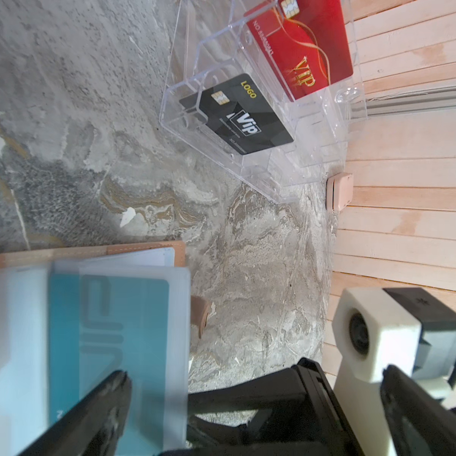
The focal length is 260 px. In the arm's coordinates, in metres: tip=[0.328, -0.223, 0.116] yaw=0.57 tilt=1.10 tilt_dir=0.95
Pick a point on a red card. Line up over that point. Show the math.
Red card: at (307, 48)
Spot straight below the gripper: (99, 319)
Offset right in the image ≈ 0.108 m
Offset up in the image ≈ 0.159 m
Image right, in the arm's axes = (cos(yaw), sin(yaw)) = (cos(0.57), sin(0.57)) = (0.842, 0.540)
Image up, in the arm's axes = (-sin(yaw), cos(yaw)) = (-0.540, 0.842)
Move = offset right × image right + offset up × image up = 0.108 × (0.842, 0.540) + 0.159 × (-0.540, 0.842) = (0.005, 0.192) m
New position = tip + move = (0.328, -0.223) + (0.005, 0.192) = (0.333, -0.031) m
Distance to move = √(0.005² + 0.192²) = 0.192 m
Lined up before the move (within 0.02 m)? 0.192 ≥ 0.02, so no
